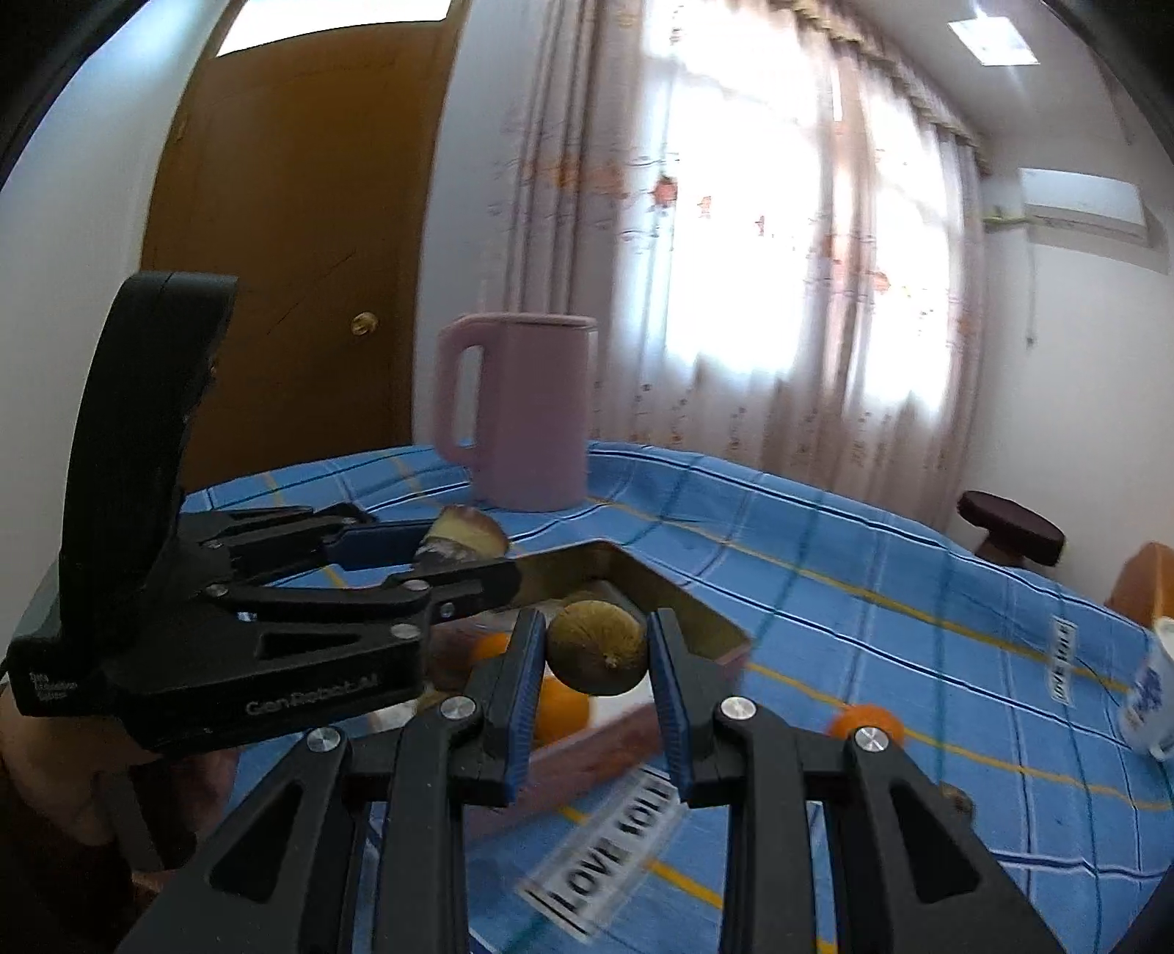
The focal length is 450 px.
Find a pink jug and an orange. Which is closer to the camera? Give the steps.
Pink jug: pixel (527, 455), depth ≈ 47.5 cm
Orange: pixel (853, 717), depth ≈ 19.1 cm
Compare the depths: 19.1 < 47.5
Answer: orange
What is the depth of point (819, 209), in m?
1.080
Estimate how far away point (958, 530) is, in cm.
174.5
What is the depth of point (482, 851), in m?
0.144
